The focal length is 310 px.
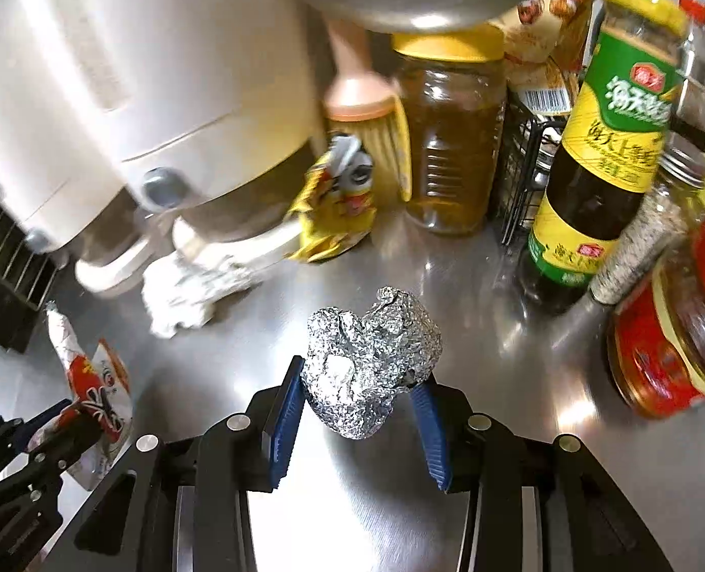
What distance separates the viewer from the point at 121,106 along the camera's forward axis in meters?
0.10

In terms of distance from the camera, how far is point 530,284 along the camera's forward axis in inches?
6.66

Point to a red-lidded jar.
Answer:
[686,319]

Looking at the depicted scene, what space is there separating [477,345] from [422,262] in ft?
0.22

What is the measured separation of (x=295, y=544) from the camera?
11.9 cm

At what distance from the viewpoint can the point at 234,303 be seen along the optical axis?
0.689 feet

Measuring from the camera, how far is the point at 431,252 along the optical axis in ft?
0.69

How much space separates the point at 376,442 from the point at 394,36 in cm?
20.8

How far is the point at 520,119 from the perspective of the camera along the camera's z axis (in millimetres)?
137

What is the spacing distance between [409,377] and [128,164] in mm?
176

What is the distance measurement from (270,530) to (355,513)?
0.156 ft

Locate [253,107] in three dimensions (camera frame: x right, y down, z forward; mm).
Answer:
(-50, -90, 135)

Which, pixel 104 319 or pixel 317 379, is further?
pixel 104 319

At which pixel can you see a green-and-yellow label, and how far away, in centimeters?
(605, 157), 8.5 centimeters

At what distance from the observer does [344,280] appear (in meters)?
0.21

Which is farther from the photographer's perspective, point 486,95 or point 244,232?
point 244,232

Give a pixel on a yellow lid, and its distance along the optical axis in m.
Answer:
[451, 45], 0.106 m

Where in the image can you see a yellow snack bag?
(336, 212)

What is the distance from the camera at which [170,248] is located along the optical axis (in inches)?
10.04

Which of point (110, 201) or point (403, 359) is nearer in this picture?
point (403, 359)

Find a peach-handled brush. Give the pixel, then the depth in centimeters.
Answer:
[365, 106], 16.7 centimeters

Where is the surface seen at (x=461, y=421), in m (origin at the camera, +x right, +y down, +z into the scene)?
(0.031, 0.038, 0.079)
